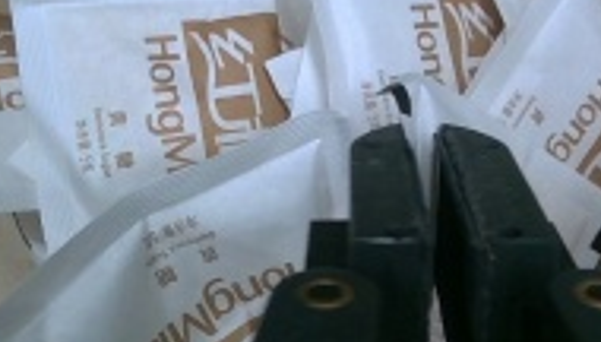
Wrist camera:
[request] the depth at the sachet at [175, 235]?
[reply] 111 mm
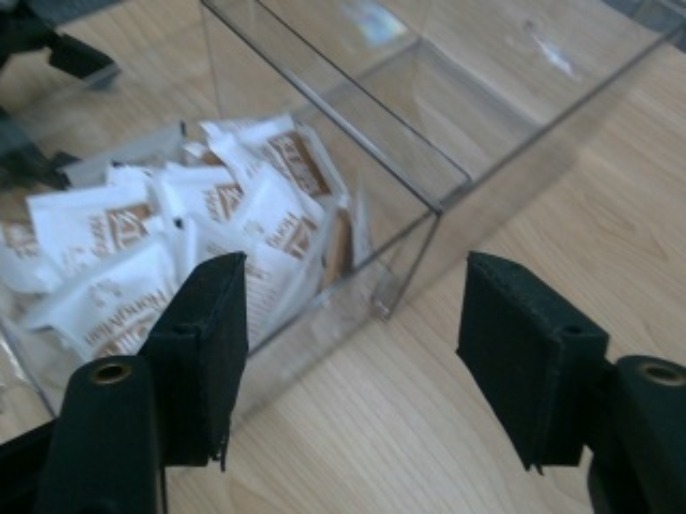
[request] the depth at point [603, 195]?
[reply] 320 mm
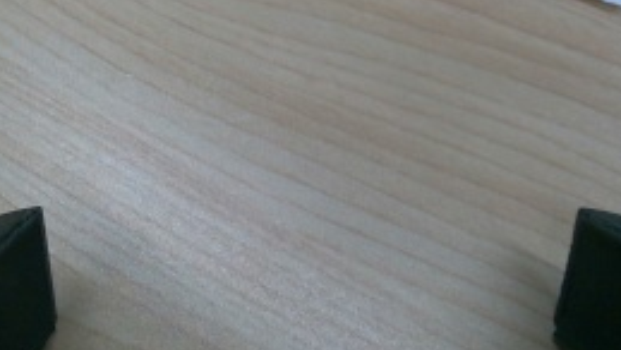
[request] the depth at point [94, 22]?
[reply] 123 mm
